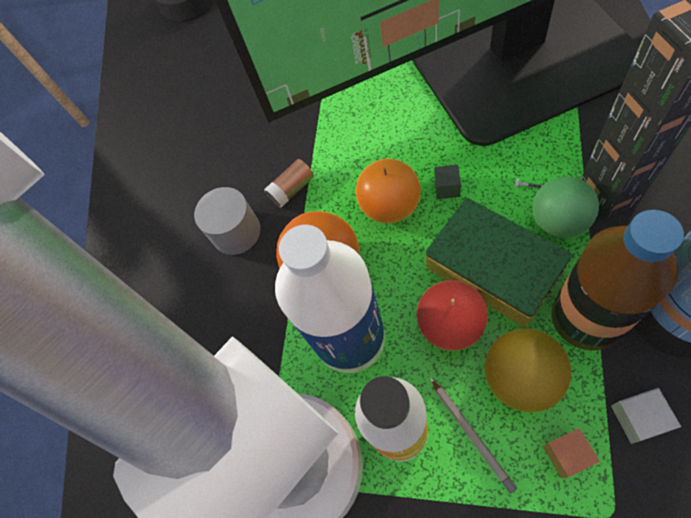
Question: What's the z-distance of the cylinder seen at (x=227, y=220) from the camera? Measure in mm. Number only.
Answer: 521

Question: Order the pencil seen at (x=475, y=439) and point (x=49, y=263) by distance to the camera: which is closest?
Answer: point (x=49, y=263)

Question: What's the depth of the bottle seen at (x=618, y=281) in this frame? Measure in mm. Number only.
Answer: 353

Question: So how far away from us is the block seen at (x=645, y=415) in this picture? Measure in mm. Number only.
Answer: 412

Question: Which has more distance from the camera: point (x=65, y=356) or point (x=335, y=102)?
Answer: point (x=335, y=102)

